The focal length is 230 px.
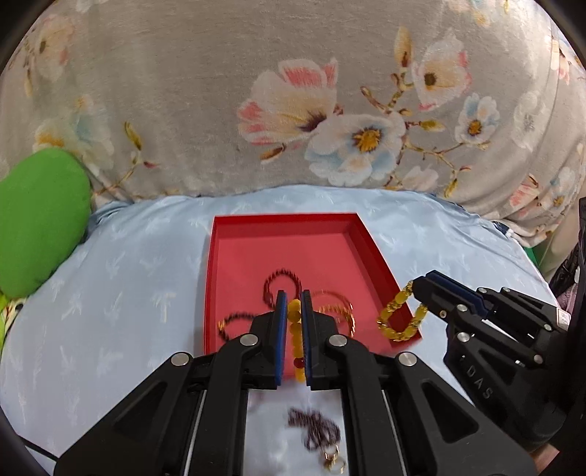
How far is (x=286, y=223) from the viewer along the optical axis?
1.208 ft

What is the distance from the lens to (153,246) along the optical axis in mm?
323

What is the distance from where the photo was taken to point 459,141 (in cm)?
41.1

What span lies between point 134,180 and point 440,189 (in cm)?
79.5

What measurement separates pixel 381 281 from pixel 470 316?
218 millimetres

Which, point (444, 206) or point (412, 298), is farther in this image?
point (444, 206)

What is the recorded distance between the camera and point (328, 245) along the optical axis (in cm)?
38.1

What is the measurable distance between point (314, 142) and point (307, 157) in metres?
0.041

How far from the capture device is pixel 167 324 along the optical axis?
0.237 metres

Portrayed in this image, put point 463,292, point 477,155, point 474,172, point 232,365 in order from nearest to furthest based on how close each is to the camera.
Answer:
point 232,365, point 463,292, point 477,155, point 474,172

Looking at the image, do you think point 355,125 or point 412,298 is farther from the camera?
point 355,125

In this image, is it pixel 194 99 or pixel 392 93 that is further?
pixel 392 93

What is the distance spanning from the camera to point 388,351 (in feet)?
0.808

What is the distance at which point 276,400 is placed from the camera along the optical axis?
0.193 m

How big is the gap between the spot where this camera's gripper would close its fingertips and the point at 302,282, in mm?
193

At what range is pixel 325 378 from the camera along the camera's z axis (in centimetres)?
6.3

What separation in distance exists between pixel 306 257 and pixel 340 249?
6.3cm

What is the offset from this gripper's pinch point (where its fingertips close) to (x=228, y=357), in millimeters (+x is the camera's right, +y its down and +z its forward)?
(-21, 5, -66)

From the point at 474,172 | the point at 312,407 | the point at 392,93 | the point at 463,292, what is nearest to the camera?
the point at 463,292

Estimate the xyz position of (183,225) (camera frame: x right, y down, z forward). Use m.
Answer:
(-0.193, -0.021, 0.365)

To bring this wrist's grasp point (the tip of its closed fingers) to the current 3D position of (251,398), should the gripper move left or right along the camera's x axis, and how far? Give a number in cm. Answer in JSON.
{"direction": "left", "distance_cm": 4.4}

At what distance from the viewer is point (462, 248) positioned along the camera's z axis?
417mm

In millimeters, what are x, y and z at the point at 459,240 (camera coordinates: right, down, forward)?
(396, 5, 432)

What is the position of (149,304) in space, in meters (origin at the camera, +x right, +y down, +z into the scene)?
(-0.196, 0.091, 0.252)

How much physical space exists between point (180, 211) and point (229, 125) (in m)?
0.188

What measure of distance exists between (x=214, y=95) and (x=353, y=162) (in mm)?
320

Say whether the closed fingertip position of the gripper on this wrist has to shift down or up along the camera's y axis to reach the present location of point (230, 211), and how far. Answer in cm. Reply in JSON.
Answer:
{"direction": "up", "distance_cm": 8.3}
